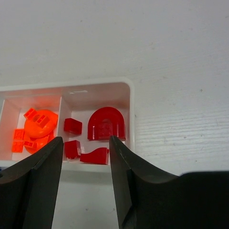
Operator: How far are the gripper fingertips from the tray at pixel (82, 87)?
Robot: 84 mm
